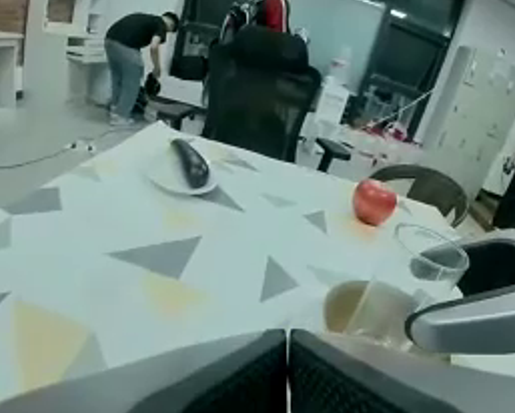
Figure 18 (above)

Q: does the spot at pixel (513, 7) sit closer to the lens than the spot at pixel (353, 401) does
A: No.
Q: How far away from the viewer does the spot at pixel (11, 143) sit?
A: 1.88 meters.
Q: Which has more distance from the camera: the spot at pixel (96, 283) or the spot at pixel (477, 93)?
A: The spot at pixel (477, 93).
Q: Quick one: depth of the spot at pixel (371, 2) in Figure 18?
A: 3.08 meters.
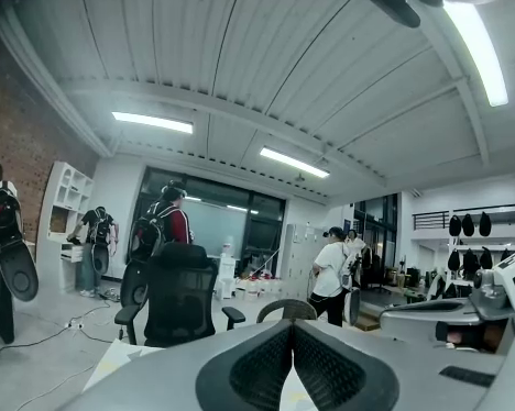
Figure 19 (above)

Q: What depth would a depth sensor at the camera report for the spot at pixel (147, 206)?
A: 3.55 meters.
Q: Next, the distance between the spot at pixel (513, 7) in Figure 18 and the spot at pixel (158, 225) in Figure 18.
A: 4.53 meters.
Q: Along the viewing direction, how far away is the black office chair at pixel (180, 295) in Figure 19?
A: 1.00 meters.
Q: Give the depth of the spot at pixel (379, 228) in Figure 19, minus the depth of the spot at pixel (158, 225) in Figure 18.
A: 3.59 meters.
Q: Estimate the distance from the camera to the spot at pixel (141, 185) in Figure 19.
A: 3.58 meters.
